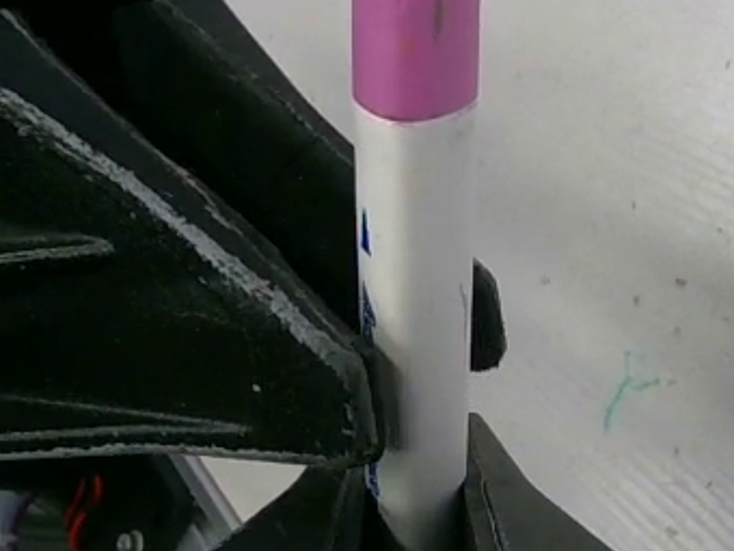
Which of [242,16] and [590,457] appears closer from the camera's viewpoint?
[590,457]

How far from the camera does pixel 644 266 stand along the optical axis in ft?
0.892

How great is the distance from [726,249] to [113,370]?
0.683ft

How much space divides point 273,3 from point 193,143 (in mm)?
372

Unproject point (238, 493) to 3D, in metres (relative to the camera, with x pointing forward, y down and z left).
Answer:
(0.384, 0.098, 0.058)

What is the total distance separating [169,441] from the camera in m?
0.098

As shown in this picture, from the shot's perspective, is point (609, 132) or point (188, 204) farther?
point (609, 132)

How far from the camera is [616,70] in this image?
301 millimetres

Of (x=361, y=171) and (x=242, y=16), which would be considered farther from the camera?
(x=242, y=16)

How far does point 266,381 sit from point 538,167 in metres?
0.240

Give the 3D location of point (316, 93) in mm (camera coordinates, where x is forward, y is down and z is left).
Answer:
(421, -89, 24)

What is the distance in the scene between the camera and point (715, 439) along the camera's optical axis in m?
0.241

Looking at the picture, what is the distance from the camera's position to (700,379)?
24.9 cm

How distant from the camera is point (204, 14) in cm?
12.4

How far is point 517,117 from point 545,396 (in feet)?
0.362

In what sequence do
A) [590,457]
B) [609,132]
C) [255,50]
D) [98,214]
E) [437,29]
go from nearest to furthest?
1. [437,29]
2. [98,214]
3. [255,50]
4. [590,457]
5. [609,132]

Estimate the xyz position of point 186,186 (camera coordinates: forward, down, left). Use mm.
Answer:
(95, -10, 20)

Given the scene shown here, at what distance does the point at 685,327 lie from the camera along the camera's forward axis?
25.7 cm

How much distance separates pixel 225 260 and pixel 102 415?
0.096ft

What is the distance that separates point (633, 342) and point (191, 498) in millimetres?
230

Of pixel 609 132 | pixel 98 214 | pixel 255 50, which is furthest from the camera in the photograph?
pixel 609 132

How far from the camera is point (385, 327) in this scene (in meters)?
0.089

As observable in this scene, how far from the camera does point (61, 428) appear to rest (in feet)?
0.347
